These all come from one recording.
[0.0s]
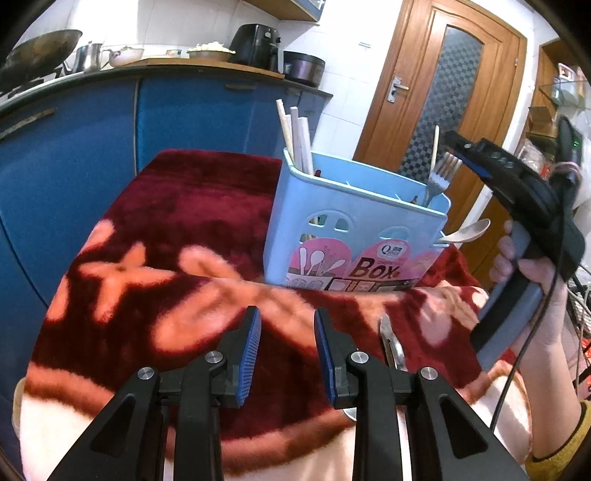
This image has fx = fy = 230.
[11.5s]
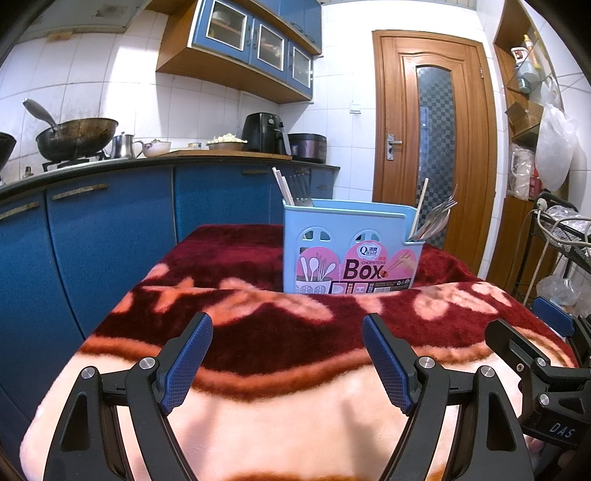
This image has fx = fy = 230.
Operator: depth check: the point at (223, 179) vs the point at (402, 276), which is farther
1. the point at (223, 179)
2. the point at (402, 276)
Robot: 1
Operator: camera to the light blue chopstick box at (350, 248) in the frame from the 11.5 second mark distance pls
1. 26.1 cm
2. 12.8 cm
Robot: 1
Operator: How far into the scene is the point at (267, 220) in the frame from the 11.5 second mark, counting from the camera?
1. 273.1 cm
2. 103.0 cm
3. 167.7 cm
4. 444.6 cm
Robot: 2
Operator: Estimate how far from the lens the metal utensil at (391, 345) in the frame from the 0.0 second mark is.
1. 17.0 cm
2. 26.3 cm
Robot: 1
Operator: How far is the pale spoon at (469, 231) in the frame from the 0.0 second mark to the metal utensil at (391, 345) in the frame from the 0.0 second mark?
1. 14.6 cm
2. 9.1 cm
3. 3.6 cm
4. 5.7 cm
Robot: 1
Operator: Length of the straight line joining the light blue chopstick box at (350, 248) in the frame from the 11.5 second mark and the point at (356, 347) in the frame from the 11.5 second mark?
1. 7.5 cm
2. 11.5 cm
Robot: 2
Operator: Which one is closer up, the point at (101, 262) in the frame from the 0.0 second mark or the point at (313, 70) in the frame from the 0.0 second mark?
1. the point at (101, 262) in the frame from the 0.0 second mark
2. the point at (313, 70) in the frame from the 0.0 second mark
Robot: 1
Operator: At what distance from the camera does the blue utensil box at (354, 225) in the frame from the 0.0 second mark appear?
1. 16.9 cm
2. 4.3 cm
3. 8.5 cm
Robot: 1
